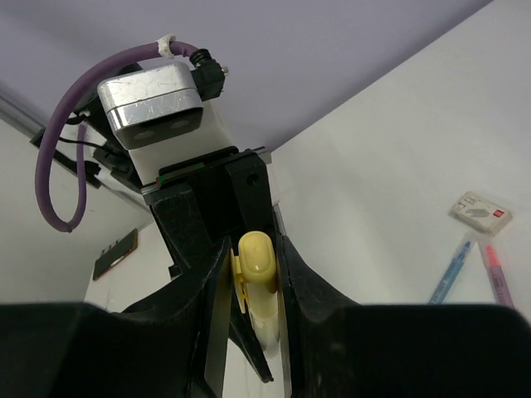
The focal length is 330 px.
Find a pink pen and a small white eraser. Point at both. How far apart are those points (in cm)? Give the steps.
Pink pen: at (491, 260), depth ≈ 34.3 cm
Small white eraser: at (487, 217), depth ≈ 36.1 cm
Gap in the image plane ≈ 4.5 cm
Depth gap = 36.1 − 34.3 = 1.8 cm
Distance = √(gap in the image plane² + depth gap²) = √(4.5² + 1.8²) = 4.8 cm
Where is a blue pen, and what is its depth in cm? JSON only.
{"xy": [445, 285], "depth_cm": 35.4}
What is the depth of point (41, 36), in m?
0.527
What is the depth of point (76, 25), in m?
0.523
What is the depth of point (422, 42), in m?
0.619
